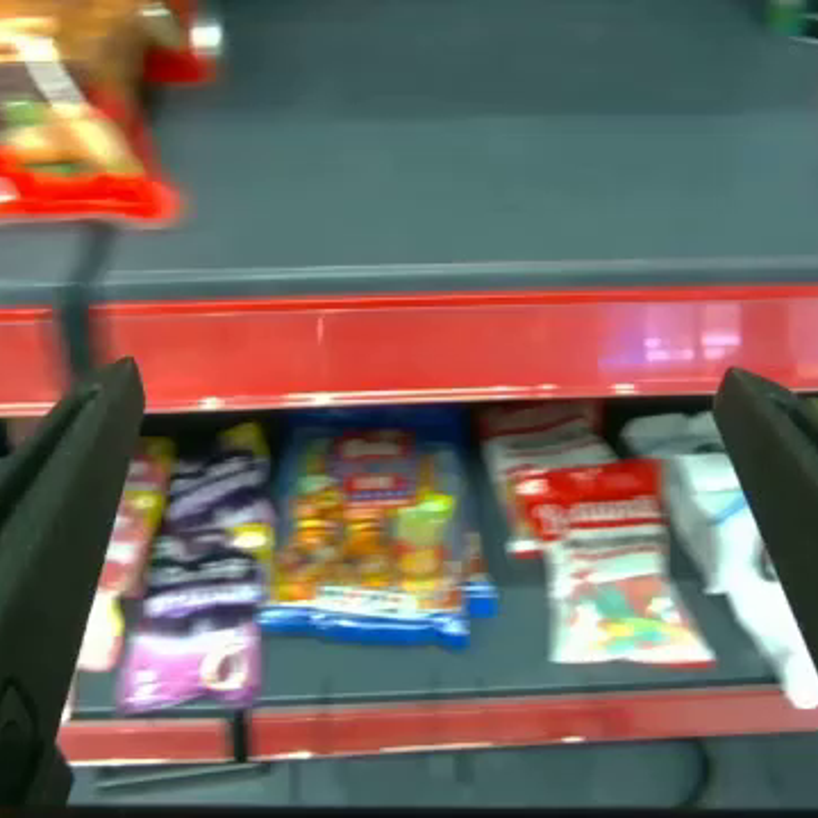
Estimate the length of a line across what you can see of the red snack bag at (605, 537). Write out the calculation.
True size ≈ 15.2 cm
Edges: (590, 466), (633, 659)
Size in the image = sqrt((633 - 590)^2 + (659 - 466)^2) = 198 px
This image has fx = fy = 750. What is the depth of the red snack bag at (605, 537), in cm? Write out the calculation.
Distance from the camera = focal length * true size / size in the image = 750 * 15.2 / 198 = 57.6 cm
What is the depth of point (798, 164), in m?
0.293
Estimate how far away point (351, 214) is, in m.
0.270
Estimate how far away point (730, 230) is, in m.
0.262
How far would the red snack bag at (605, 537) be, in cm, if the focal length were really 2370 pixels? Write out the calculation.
Distance from the camera = focal length * true size / size in the image = 2370 * 15.2 / 198 = 181.9 cm
